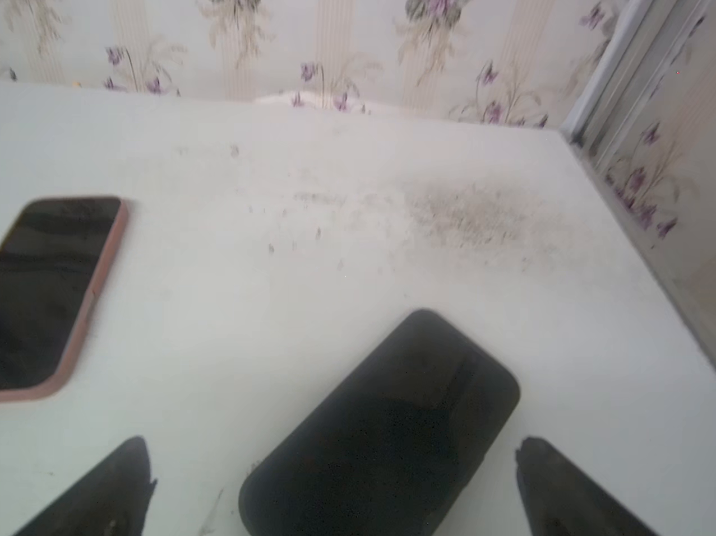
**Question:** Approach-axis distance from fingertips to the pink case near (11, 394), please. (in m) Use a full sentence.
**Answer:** For the fingertips to be even with the pink case near (11, 394), the arm must advance 0.080 m.

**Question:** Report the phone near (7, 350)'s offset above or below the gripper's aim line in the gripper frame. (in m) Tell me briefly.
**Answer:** Go 0.056 m down.

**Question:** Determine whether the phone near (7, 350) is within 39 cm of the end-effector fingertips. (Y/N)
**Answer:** Y

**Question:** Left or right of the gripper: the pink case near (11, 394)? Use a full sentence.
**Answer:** To line up with the pink case near (11, 394), the gripper must shift left.

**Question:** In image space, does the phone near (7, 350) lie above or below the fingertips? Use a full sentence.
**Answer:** The phone near (7, 350) appears above the fingertips in the 2D image.

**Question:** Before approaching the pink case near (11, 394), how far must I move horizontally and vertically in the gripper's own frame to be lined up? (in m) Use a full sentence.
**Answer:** It's 0.167 m left and 0.068 m down in the gripper's frame.

